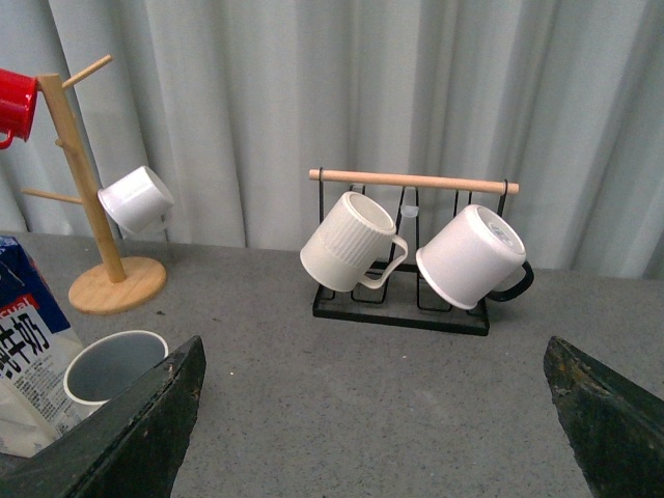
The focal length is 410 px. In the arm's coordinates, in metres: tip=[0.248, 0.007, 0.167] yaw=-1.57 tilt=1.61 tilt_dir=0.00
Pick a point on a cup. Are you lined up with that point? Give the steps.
Cup: at (356, 232)
Going straight down, the gripper lands: below the image
Error right in the image ≈ 0.014 m
Error up in the image ≈ 0.336 m
Image right, in the arm's axes = (cos(yaw), sin(yaw)) = (cos(-1.57), sin(-1.57)) = (0.001, -1.000)
Image up, in the arm's axes = (-sin(yaw), cos(yaw)) = (1.000, 0.001)
Move = error right × image right + error up × image up = 0.014 × (0.001, -1.000) + 0.336 × (1.000, 0.001) = (0.336, -0.014) m
Target = tip + move = (0.248, 0.007) + (0.336, -0.014) = (0.584, -0.007) m
Distance to move = √(0.336² + (-0.014)²) = 0.336 m
Lined up (within 0.02 m)? 0.336 ≥ 0.02, so no
